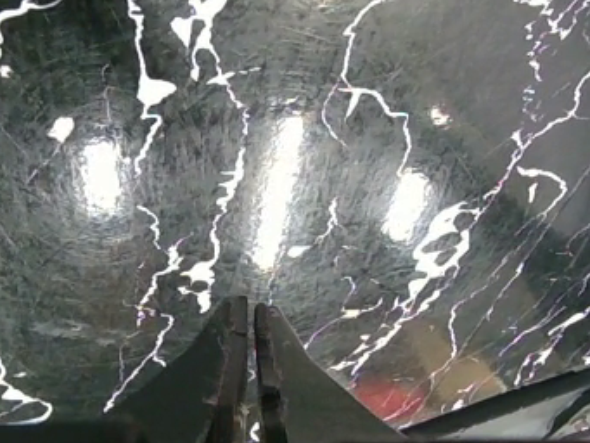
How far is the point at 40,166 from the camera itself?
14.4 centimetres

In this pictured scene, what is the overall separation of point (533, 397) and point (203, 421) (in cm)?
43.7

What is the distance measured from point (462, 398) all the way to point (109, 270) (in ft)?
0.92

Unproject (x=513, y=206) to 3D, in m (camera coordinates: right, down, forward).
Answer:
(0.077, -0.005, 0.244)

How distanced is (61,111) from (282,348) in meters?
0.07

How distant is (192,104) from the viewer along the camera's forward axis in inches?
5.86

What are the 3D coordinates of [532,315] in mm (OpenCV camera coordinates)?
(116, 46, 336)

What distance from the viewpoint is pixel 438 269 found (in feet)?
0.85

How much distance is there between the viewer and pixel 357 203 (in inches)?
8.00

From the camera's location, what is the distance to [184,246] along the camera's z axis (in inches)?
7.31

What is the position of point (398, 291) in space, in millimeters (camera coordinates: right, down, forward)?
(39, 27, 258)

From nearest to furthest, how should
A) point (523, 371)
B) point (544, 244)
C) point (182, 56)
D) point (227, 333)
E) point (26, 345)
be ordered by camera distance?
point (227, 333)
point (182, 56)
point (26, 345)
point (544, 244)
point (523, 371)

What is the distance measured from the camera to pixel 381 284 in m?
0.25

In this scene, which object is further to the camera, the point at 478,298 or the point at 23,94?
the point at 478,298

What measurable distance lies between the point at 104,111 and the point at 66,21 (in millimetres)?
23

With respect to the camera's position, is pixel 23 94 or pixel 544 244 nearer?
pixel 23 94

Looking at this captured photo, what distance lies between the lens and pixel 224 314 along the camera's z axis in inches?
5.15

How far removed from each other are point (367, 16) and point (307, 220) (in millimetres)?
68

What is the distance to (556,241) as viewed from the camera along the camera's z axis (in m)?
0.28

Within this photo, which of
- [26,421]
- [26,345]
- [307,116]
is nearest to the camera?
[307,116]

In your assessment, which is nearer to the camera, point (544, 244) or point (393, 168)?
point (393, 168)

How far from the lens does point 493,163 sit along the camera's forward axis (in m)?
0.22

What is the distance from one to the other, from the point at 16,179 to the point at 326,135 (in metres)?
0.08
